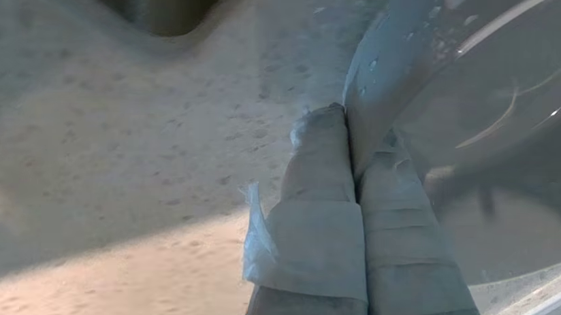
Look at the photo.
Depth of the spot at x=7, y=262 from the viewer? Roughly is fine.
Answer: Approximately 0.16 m
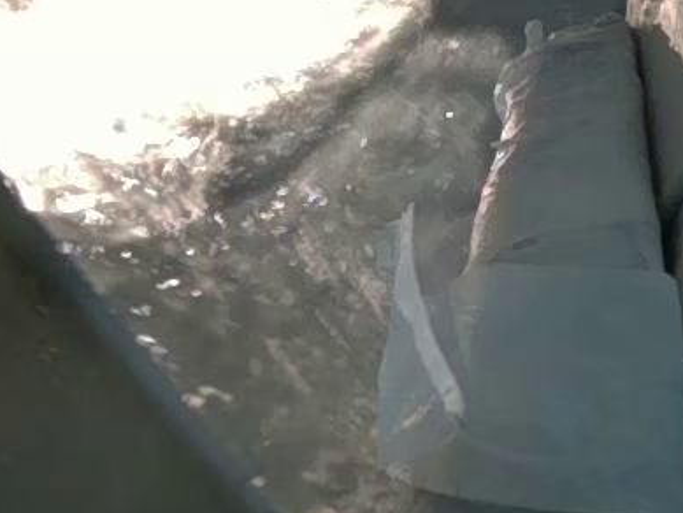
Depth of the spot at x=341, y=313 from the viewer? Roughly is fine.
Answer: Approximately 0.44 m
